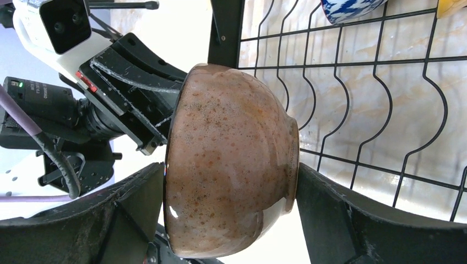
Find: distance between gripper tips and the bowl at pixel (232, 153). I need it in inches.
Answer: 1.6 inches
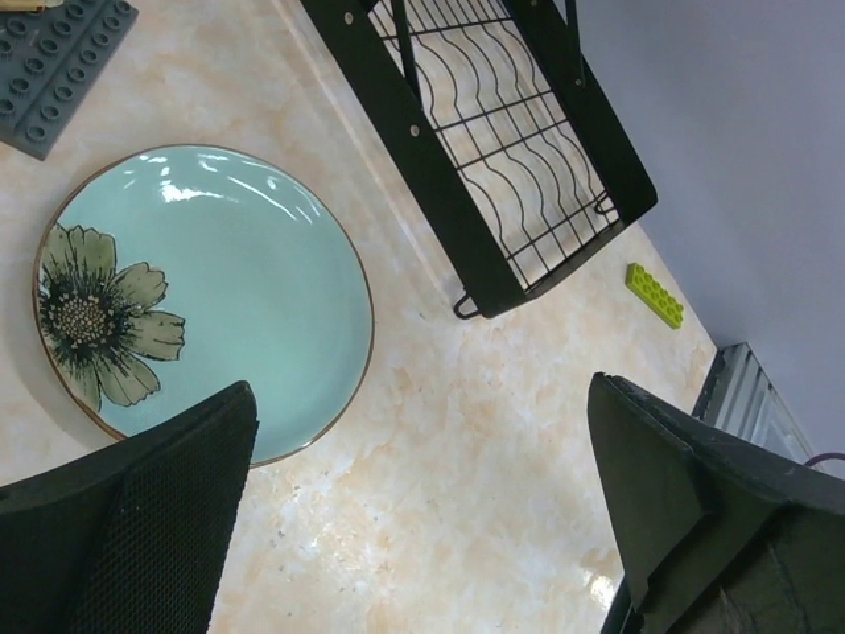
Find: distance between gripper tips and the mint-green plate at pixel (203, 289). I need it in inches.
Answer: 9.6 inches
